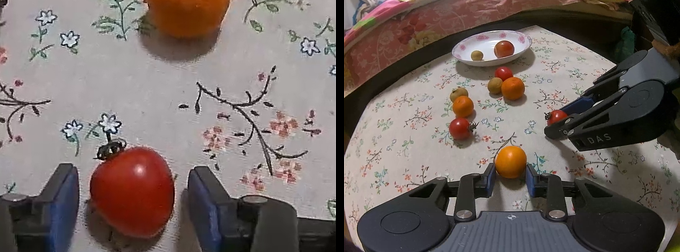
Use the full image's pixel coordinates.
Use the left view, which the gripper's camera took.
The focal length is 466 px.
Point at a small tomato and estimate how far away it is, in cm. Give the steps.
Pixel: (132, 190)
Edges: (89, 193), (174, 193)
Apparent span = 174 - 89 = 85 px
True span ~ 2.6 cm
Depth = focal length * true span / apparent span = 466 * 2.6 / 85 = 14.3 cm
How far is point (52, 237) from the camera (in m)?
0.097
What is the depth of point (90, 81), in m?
0.190
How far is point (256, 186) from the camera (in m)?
0.161
